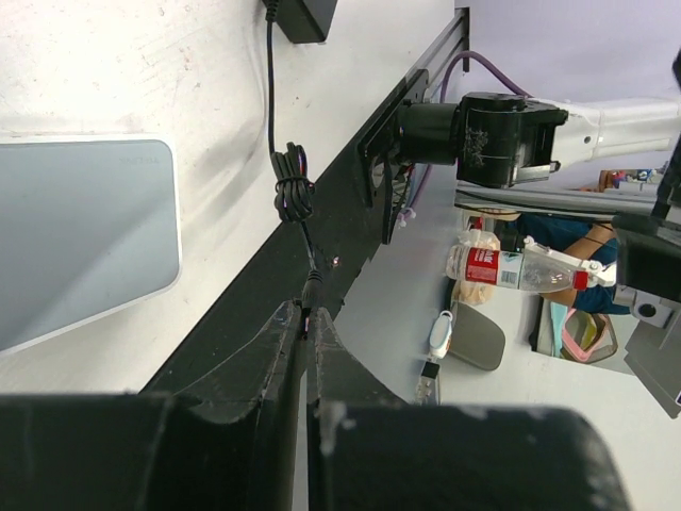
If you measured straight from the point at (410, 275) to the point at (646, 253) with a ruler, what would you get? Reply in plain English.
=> The actual distance between the point at (410, 275) and the point at (646, 253) is close to 0.45 meters.
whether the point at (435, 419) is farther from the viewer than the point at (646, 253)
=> no
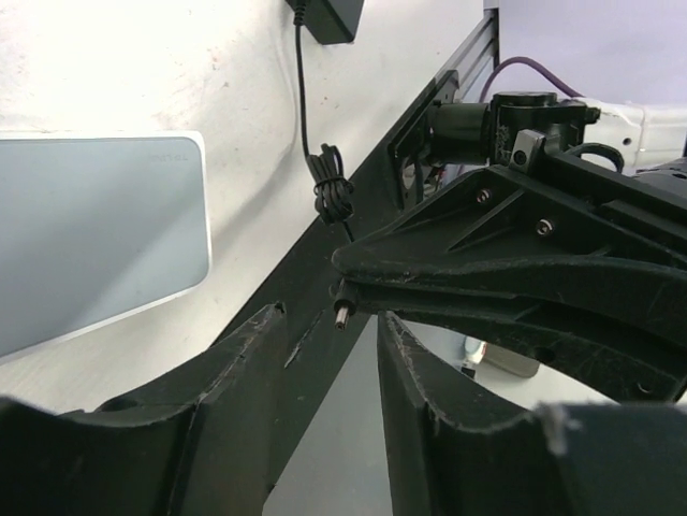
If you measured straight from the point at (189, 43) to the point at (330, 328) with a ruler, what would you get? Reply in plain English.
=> The actual distance between the point at (189, 43) and the point at (330, 328) is close to 0.22 meters.
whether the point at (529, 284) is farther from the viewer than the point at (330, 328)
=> no
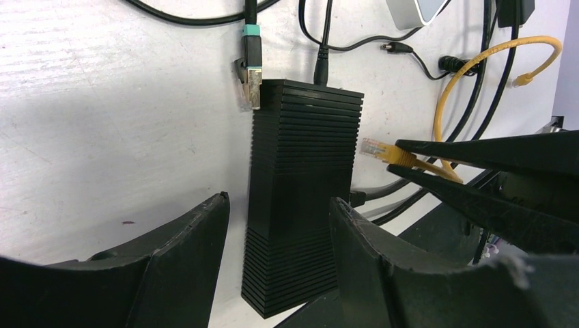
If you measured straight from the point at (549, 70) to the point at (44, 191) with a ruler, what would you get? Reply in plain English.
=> The actual distance between the point at (549, 70) and the point at (44, 191) is close to 0.68 meters.
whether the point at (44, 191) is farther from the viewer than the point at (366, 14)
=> no
